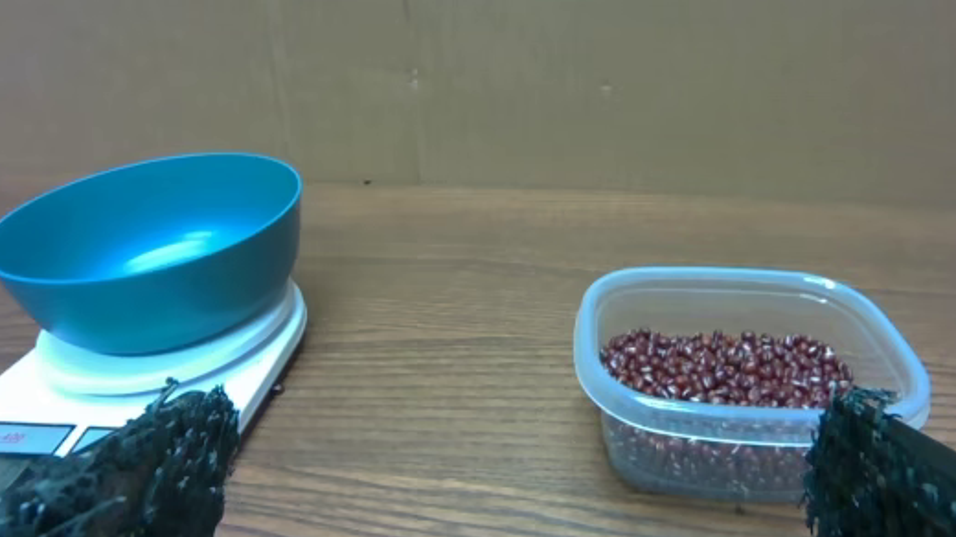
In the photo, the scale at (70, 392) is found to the left of the gripper.
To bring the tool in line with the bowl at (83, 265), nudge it left.
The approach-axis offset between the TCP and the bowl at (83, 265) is 259mm.
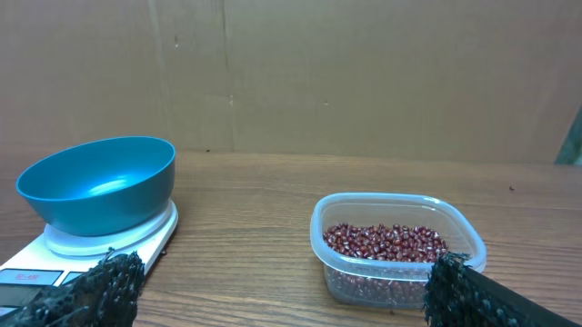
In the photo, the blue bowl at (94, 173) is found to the left of the gripper.
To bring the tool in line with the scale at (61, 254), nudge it left.
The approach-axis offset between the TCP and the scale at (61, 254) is 175mm.
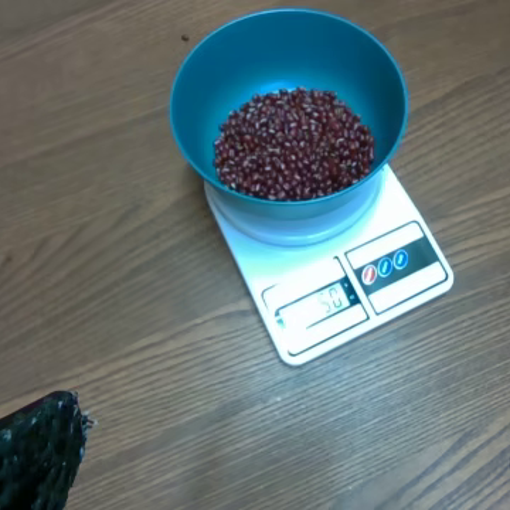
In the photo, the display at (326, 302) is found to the right of the gripper.
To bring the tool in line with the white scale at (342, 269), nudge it right.
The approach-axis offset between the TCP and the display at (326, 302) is 235mm.
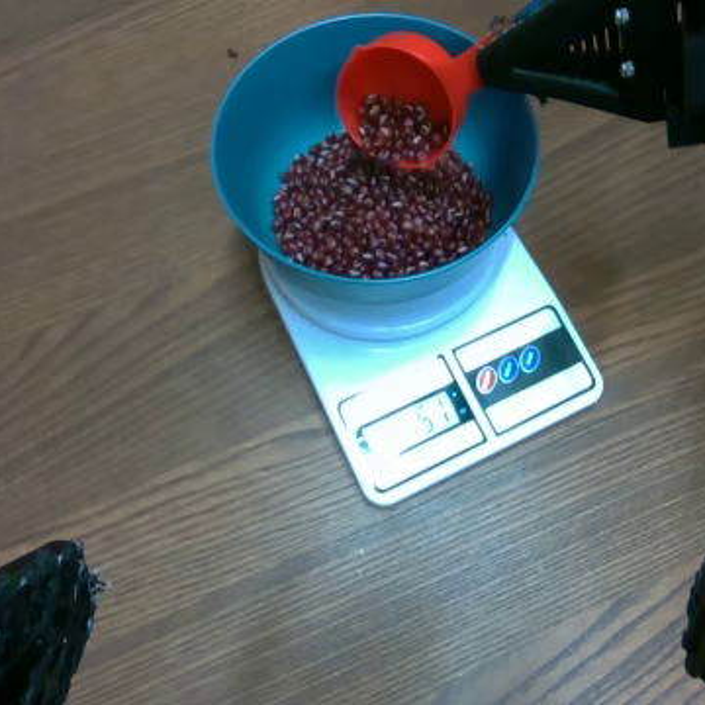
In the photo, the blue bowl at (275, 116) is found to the left of the gripper.
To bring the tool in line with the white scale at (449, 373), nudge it right.
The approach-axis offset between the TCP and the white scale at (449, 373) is 253mm.
